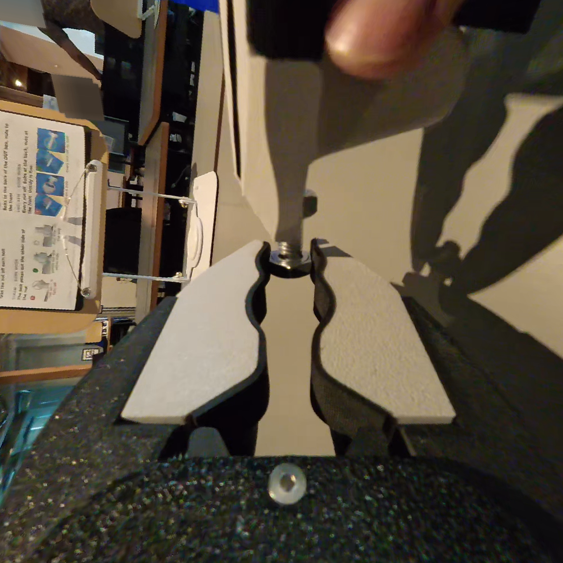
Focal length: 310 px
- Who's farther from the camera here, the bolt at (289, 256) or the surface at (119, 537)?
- The bolt at (289, 256).
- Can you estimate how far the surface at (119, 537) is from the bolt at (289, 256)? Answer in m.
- 0.088 meters.
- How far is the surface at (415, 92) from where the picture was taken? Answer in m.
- 0.076 meters.
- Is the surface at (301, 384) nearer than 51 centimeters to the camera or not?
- Yep.
